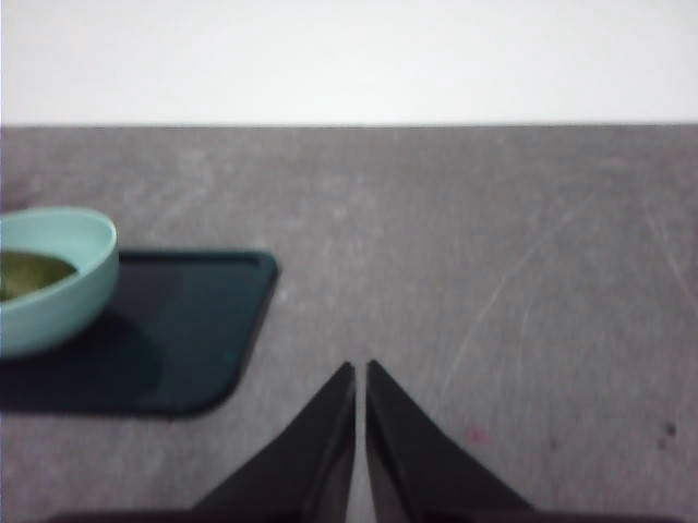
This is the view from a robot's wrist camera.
Comparing how far the avocado near 24,271 and the point at 522,434 are from the camera, the nearer is the point at 522,434.
From where the picture was taken, the bowl near 65,286 is about 26.5 centimetres away.
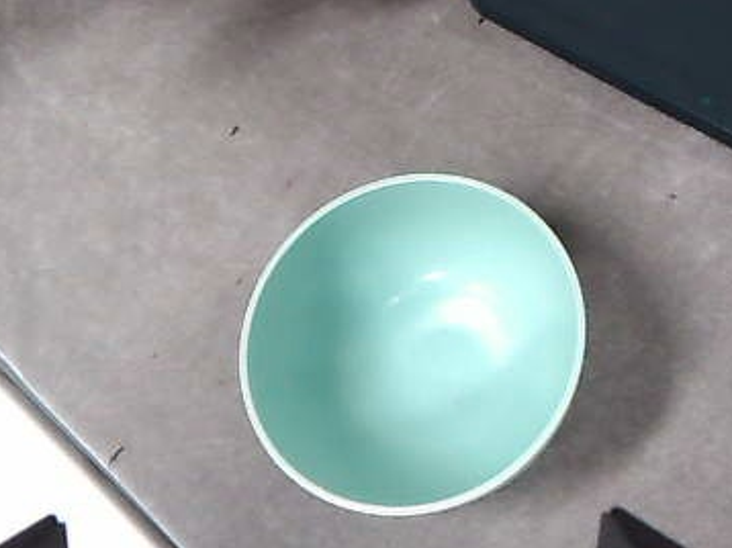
Comparing how far the teal bowl near 409,342 and the point at 219,174 are from the camera, the nearer is the teal bowl near 409,342.
From where the picture was taken, the point at 506,491 is about 33.3 centimetres away.
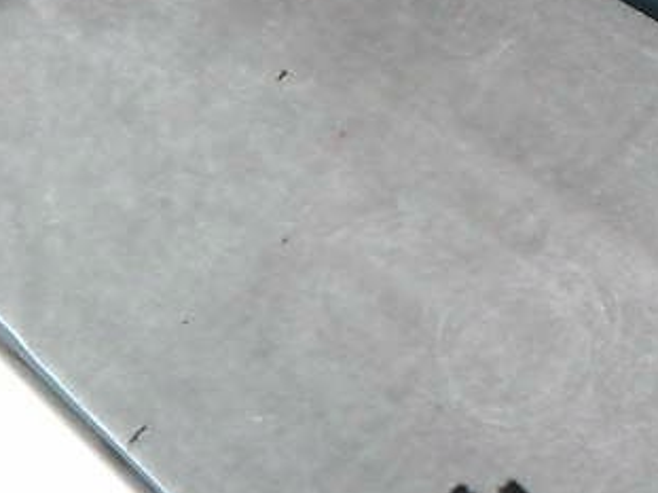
Comparing how far the point at 650,485 and the point at 417,379 are from the camera, the nearer is the point at 650,485.
From where the picture was taken, the point at 250,358 is about 36.6 centimetres away.
